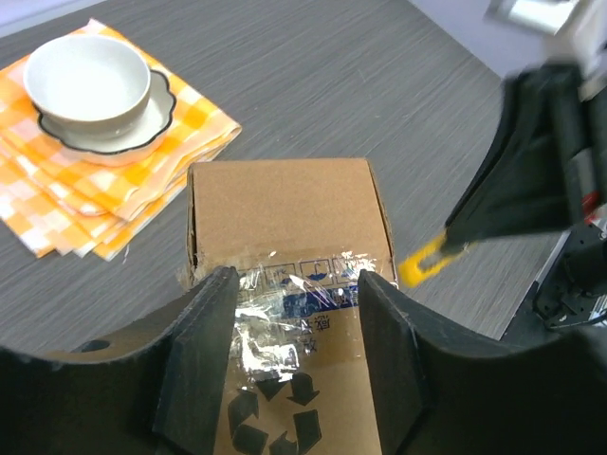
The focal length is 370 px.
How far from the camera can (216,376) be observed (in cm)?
11.4

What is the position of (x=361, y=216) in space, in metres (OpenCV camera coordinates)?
(0.027, -0.006, 0.176)

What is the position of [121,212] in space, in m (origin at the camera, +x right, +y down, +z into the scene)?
(-0.188, -0.017, 0.382)

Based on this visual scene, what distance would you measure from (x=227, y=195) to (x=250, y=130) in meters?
0.347

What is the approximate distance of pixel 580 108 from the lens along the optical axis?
0.693 ft

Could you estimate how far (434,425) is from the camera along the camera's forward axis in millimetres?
68

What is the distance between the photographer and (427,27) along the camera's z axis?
0.686 m

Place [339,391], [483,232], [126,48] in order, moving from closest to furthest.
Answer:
[339,391] → [483,232] → [126,48]

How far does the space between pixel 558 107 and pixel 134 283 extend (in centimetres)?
38.4

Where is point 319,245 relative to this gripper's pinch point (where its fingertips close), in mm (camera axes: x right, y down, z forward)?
(10, -11, 16)

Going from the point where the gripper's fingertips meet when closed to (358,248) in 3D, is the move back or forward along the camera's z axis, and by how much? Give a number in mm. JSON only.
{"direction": "forward", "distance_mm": 19}

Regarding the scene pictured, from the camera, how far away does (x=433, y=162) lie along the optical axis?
0.549 metres

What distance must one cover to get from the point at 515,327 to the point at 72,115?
0.557 m

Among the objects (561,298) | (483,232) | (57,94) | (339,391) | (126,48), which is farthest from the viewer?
(561,298)

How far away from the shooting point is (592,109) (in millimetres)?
207

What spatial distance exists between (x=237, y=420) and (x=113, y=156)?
0.344m

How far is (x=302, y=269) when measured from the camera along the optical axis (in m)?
0.159

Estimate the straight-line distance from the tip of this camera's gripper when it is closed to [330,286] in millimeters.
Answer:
18

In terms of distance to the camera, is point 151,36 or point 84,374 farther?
point 151,36

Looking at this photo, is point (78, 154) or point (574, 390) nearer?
point (574, 390)

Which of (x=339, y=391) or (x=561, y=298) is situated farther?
(x=561, y=298)

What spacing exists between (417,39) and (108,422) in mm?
749

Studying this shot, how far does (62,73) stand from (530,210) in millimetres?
439

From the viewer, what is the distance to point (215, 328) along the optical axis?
0.370 feet

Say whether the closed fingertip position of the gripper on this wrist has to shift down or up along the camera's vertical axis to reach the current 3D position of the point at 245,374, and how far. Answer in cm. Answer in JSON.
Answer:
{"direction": "down", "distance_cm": 3.7}

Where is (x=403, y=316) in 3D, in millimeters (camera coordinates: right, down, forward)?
(25, 22, 93)

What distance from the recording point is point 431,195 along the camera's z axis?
20.54 inches
